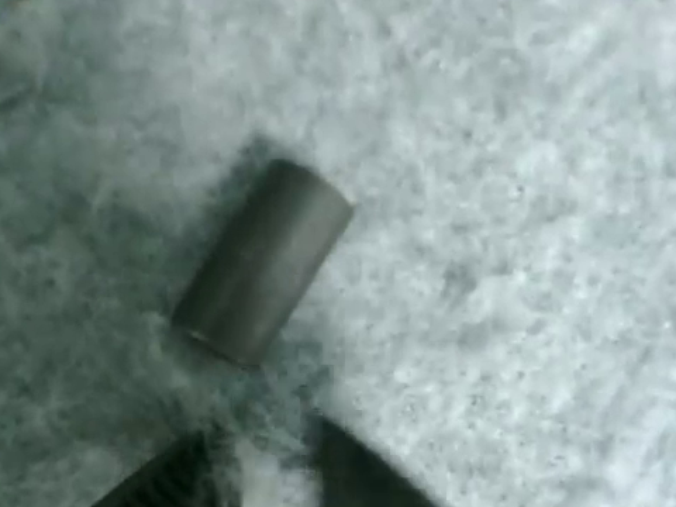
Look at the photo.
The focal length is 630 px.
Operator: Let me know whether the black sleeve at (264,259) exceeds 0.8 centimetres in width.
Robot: yep
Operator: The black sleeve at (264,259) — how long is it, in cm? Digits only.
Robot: 3.5
